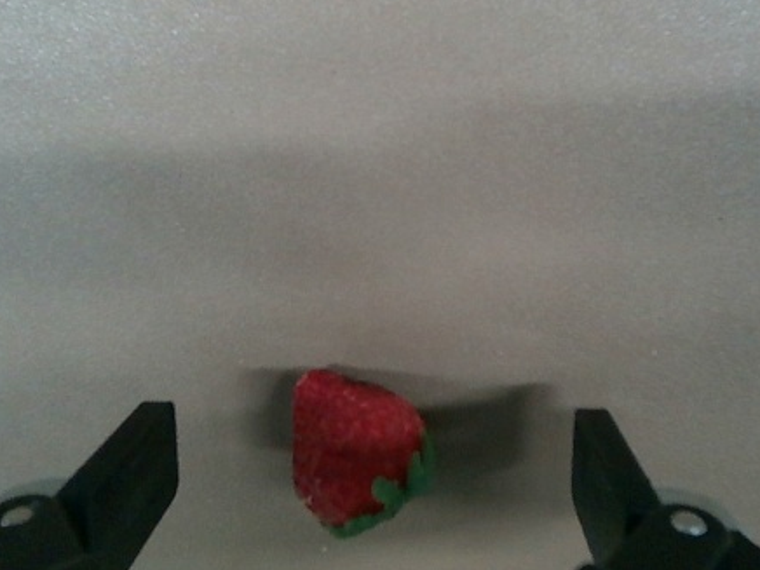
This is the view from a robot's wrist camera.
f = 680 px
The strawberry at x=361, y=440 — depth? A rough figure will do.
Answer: 0.15 m
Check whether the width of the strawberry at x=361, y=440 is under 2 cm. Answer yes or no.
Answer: no
